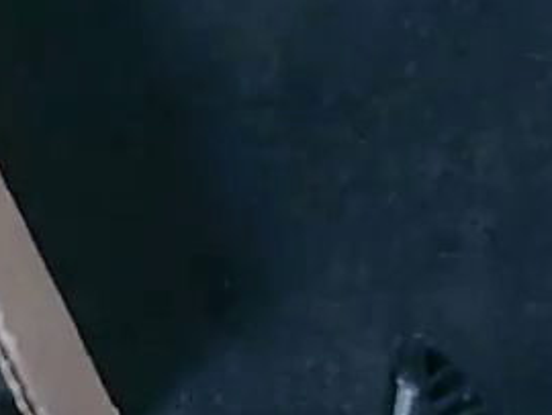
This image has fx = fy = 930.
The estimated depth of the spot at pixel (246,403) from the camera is 14.4 centimetres.
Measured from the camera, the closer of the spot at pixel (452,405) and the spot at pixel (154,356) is the spot at pixel (452,405).
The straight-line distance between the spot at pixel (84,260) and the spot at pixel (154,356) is 1.9 centimetres.
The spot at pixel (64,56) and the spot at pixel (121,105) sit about 1.1 centimetres from each other.
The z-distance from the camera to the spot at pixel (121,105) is 13.2 centimetres.
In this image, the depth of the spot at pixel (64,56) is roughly 12.9 centimetres.
